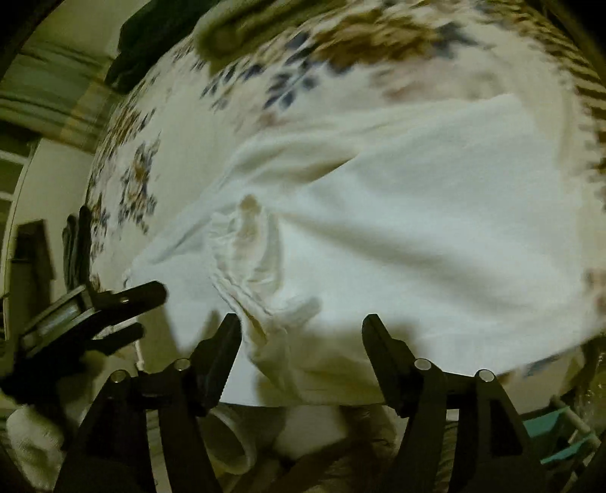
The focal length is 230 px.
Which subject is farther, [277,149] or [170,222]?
[170,222]

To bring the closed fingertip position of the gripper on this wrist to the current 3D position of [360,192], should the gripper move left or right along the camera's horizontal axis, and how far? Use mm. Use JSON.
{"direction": "right", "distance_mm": 37}

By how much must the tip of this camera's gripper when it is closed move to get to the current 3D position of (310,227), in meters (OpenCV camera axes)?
(0.006, -0.056, 0.027)

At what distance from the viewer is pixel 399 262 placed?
0.412ft

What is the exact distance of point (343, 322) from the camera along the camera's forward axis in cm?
14.0

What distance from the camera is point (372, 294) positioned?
134mm

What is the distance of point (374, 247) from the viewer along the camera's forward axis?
13.4cm

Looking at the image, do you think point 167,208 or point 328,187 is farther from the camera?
point 167,208

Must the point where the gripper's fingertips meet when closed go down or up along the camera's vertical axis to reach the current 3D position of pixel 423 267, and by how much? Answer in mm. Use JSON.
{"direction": "up", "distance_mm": 30}

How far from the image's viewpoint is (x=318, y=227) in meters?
0.153

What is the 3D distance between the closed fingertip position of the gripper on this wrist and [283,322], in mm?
32

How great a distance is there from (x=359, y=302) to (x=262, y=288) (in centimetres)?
7.2

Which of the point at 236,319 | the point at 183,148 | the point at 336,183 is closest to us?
the point at 236,319

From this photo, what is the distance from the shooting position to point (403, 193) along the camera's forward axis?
0.125 meters

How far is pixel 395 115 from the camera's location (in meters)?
0.126

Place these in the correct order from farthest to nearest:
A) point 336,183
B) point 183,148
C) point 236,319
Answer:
1. point 183,148
2. point 336,183
3. point 236,319

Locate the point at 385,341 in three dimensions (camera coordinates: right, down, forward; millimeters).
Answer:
(33, 33, 83)

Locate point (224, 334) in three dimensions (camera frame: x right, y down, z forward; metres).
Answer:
(-0.031, 0.032, 0.088)

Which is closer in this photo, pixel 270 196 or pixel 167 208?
pixel 270 196

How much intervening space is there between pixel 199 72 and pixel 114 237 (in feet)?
1.127

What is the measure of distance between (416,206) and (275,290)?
0.110 meters

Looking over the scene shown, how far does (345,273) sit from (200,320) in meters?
0.147

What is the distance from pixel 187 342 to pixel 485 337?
0.258 metres

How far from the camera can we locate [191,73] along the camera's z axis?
28.5cm

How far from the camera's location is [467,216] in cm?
10.6

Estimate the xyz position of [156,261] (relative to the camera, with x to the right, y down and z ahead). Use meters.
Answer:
(-0.179, 0.006, 0.250)

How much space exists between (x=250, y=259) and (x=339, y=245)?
7.2 centimetres
